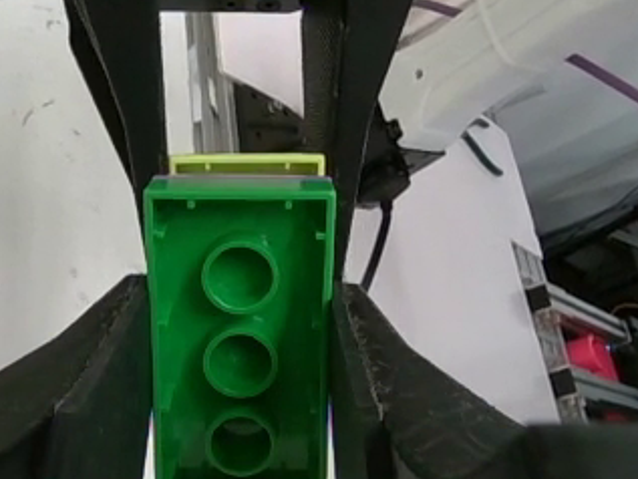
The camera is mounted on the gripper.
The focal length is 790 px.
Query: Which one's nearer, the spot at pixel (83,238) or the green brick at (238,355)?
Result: green brick at (238,355)
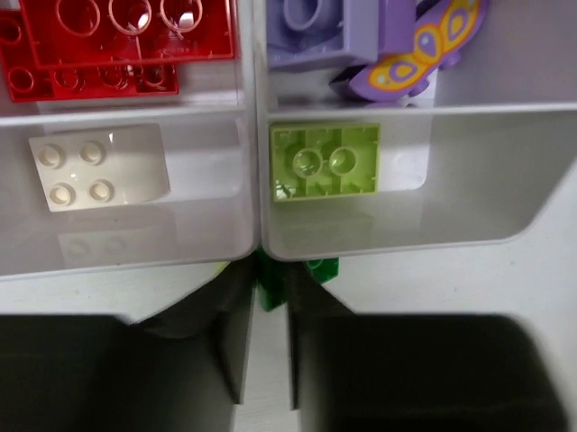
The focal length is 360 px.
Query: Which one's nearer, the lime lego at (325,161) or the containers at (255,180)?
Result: containers
